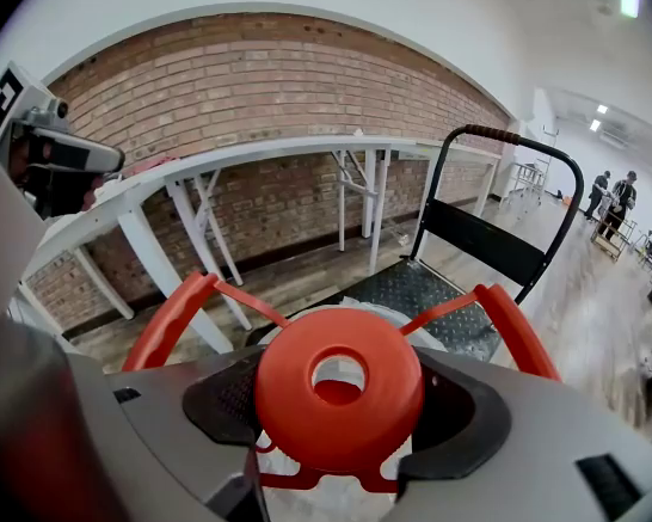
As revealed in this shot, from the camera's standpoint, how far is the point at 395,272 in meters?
0.82

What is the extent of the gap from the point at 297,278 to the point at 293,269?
102 millimetres

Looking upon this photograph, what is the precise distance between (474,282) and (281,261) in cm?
131.1

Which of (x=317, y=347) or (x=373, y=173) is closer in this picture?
(x=317, y=347)

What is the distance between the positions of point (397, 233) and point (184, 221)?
1.36 metres

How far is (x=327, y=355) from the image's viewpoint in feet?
0.22

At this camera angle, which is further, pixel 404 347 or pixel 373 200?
pixel 373 200

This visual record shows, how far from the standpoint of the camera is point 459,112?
1.16m

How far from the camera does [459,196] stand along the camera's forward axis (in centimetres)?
183.5

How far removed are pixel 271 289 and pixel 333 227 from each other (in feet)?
2.03

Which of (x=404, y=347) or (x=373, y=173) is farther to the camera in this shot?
(x=373, y=173)

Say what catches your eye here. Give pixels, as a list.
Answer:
- brick wall (250, 88)

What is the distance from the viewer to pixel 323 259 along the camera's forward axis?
1.23 m

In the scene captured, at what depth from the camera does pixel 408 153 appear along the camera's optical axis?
3.152 ft

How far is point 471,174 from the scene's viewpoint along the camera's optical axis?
1.74 meters

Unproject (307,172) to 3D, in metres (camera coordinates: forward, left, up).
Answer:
(1.000, 0.113, 0.520)

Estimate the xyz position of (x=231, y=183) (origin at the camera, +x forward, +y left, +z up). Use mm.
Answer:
(856, 503, 405)

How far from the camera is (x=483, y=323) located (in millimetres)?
550
